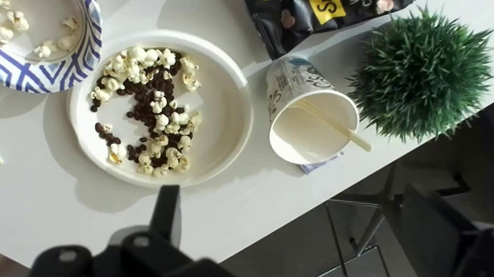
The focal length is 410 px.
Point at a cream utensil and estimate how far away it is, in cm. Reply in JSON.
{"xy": [350, 136], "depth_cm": 41.4}
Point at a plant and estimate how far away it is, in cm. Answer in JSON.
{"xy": [424, 74], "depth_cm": 38.3}
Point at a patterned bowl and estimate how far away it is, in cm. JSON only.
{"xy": [21, 75], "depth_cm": 44.7}
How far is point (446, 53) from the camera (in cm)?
37.9
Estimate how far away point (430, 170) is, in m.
1.547
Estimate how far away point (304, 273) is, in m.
1.831
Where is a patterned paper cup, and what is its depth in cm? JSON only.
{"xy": [286, 86], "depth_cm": 41.8}
